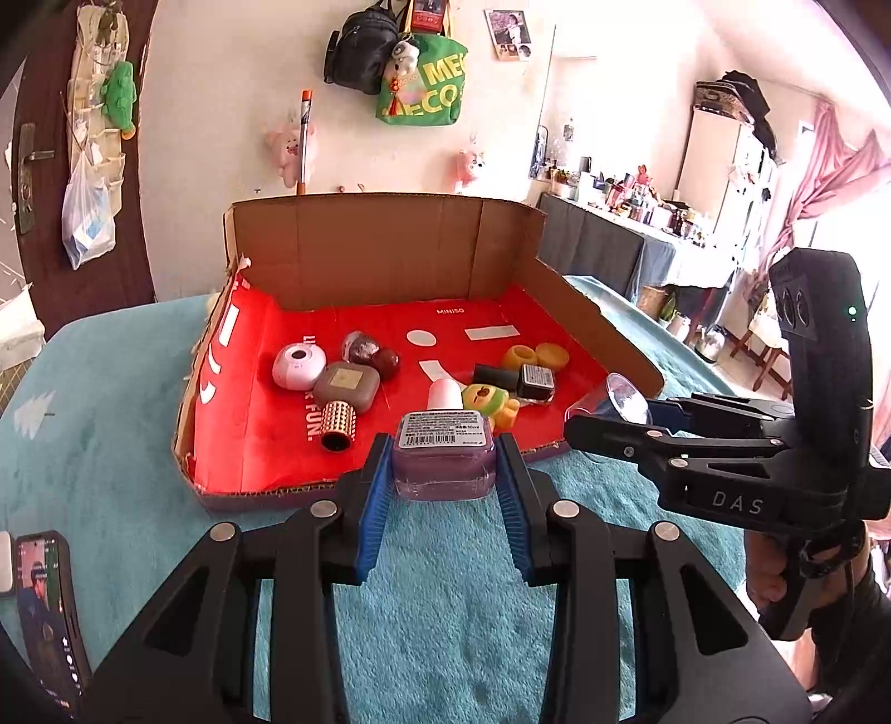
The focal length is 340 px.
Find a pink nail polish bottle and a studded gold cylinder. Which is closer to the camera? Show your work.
Pink nail polish bottle: at (444, 451), depth: about 10.4 cm
Studded gold cylinder: at (338, 416), depth: about 23.3 cm
Comparison: 10.4 < 23.3
Closer: pink nail polish bottle
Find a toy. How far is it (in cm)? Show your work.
Pixel: (493, 400)
Opposite edges: (467, 387), (515, 419)
Span in the image = sqrt((515 - 467)^2 + (419 - 387)^2) = 58 px
Physical span: about 4.4 cm
Depth = focal length * physical span / span in the image = 340 * 4.4 / 58 = 25.8 cm
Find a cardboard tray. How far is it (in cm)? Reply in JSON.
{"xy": [326, 250], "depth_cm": 35.3}
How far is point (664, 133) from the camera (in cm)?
158.1
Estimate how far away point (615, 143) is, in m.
1.530
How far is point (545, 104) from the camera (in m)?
1.288
